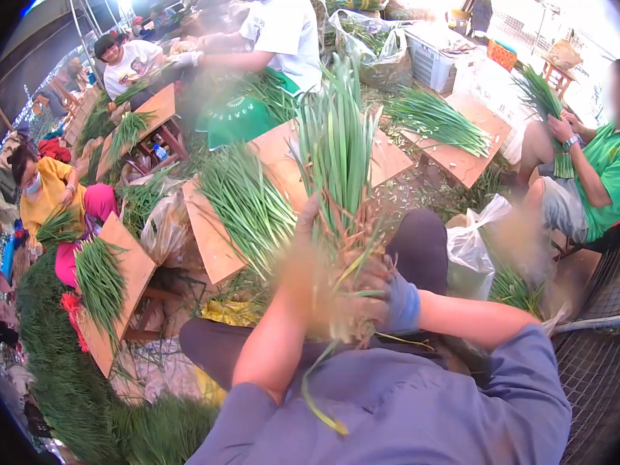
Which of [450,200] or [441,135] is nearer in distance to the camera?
[441,135]

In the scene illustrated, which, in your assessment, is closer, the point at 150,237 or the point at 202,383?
the point at 150,237

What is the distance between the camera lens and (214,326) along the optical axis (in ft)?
1.825

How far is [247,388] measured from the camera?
11.21 inches

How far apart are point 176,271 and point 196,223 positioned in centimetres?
53.0

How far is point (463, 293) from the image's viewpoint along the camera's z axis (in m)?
0.564

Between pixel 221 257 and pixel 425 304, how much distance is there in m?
0.527

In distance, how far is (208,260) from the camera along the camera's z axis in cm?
63.8

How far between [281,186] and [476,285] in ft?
2.128

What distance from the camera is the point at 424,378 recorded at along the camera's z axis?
261 millimetres

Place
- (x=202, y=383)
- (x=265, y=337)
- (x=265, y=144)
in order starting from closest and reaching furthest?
(x=265, y=337), (x=265, y=144), (x=202, y=383)

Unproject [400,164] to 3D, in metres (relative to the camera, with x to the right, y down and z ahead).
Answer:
(0.266, -0.201, 0.645)

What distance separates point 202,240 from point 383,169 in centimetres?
56.9

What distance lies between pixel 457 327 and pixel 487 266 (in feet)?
0.935

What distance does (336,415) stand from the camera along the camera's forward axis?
216mm

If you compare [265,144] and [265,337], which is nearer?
[265,337]

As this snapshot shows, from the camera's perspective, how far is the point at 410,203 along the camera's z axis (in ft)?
3.371

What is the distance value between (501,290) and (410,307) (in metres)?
0.552

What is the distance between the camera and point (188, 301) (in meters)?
1.023

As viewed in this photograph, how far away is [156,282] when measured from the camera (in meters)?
1.047

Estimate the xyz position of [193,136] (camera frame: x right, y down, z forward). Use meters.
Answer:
(-0.765, -0.613, 1.329)

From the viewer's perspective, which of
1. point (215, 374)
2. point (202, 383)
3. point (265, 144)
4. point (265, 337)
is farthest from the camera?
point (202, 383)

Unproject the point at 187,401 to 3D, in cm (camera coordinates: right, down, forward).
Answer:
(-59.8, 81.3, 81.5)
